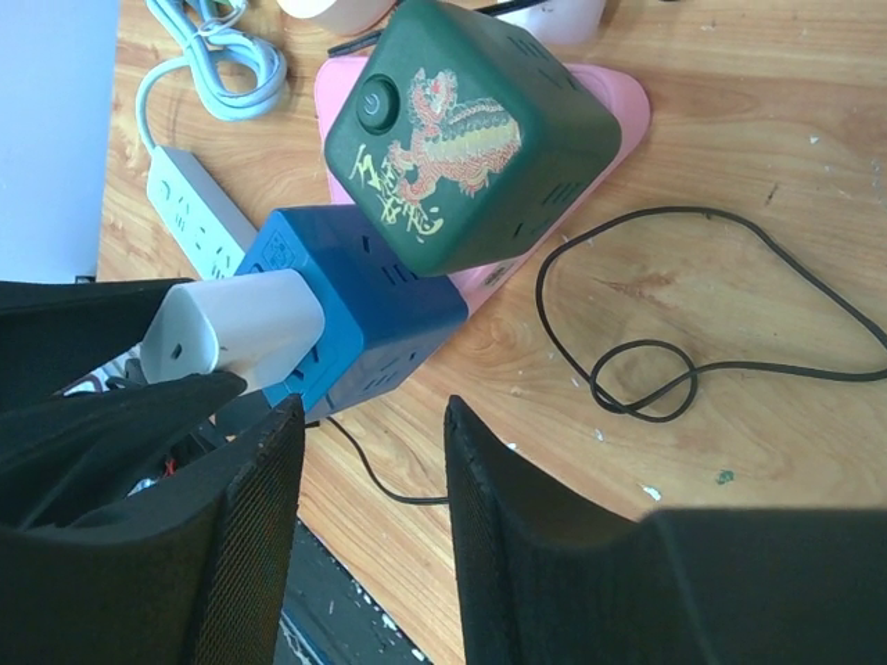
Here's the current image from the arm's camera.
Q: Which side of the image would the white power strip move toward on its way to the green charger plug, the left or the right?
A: right
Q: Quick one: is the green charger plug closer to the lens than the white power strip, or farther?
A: closer
